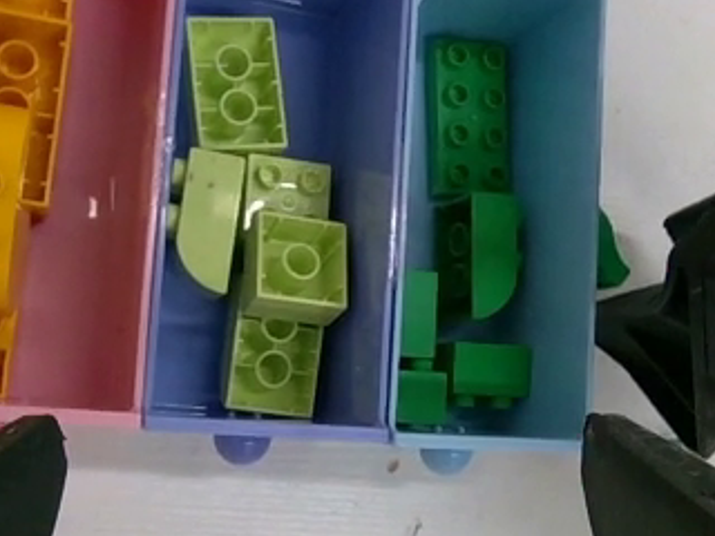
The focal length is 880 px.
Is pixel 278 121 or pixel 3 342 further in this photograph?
pixel 278 121

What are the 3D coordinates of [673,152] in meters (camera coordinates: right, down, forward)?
(0.144, -0.052, 0.405)

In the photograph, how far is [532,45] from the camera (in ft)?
1.152

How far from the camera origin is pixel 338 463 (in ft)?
1.092

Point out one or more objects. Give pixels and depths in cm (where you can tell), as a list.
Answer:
- pink bin (110,282)
- light blue bin (557,126): 33.3 cm
- purple-blue bin (356,81): 31.8 cm

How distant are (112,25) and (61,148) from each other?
0.049 metres

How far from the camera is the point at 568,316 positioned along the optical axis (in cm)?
31.0

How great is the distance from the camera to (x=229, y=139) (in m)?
0.317

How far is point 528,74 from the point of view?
1.163ft

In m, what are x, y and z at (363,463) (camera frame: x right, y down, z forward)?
(0.002, 0.076, 0.336)

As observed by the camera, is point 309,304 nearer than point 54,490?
No

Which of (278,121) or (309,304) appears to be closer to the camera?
(309,304)

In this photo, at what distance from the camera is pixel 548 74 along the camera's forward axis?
340 mm

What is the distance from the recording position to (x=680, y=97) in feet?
1.348

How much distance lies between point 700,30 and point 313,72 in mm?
195

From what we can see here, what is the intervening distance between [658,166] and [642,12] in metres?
0.071

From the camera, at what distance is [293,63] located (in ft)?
1.131

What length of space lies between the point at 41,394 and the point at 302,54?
0.161m
